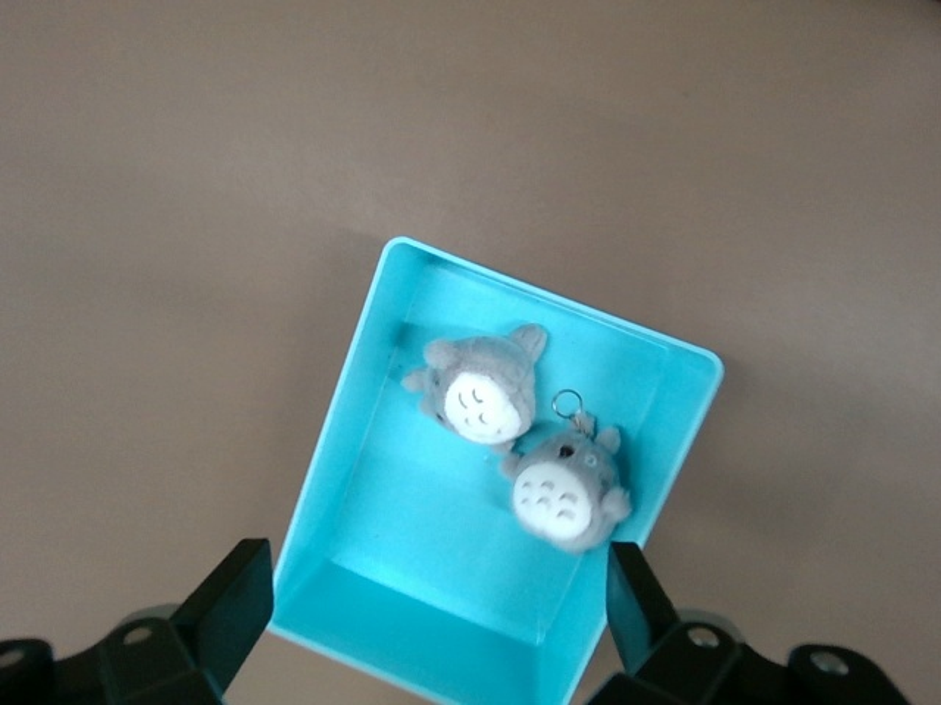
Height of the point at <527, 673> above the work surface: 40 mm.
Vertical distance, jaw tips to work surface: 337 mm.
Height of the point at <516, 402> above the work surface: 63 mm.
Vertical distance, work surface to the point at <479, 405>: 73 mm.
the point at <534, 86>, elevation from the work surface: 0 mm.
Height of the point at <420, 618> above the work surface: 23 mm.
